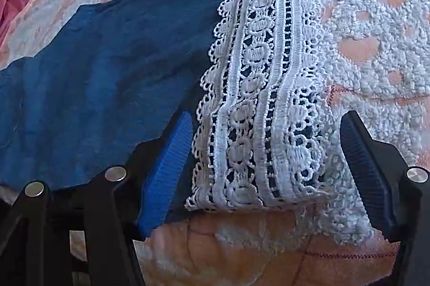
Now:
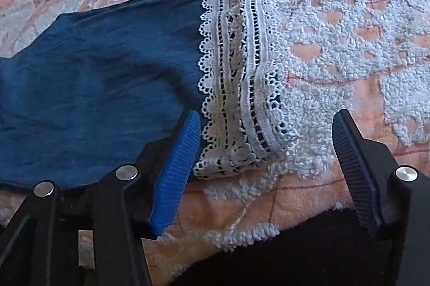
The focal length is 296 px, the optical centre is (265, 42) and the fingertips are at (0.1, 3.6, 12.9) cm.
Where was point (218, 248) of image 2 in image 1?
out of view
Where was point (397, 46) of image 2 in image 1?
out of view
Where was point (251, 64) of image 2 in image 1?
[276, 69]
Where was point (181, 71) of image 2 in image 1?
[196, 68]
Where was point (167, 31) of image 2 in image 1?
[188, 18]
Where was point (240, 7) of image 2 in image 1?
out of view
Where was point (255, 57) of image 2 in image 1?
[283, 59]
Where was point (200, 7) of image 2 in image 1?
out of view
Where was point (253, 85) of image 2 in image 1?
[275, 99]
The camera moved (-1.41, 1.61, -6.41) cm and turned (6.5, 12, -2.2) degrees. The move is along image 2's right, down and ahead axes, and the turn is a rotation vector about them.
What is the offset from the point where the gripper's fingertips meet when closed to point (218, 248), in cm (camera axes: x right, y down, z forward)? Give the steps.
Match in image 1: out of view, so can't triangulate
Estimated depth ≈ 14.5 cm
Right of the camera ≈ -2.9 cm
Down from the camera ≈ 12.5 cm
Offset = (right, down, depth) − fingertips = (-2.9, 12.5, 14.5) − (0.1, 3.6, 12.9) = (-3.0, 8.9, 1.6) cm
Between the fingers? no
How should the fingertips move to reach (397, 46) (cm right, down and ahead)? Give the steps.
Match in image 1: out of view, so can't triangulate
Estimated depth ≈ 21.5 cm
Right of the camera ≈ 10.3 cm
Down from the camera ≈ 0.4 cm
Offset = (right, down, depth) − fingertips = (10.3, 0.4, 21.5) − (0.1, 3.6, 12.9) = (10.2, -3.2, 8.6) cm
Between the fingers? no
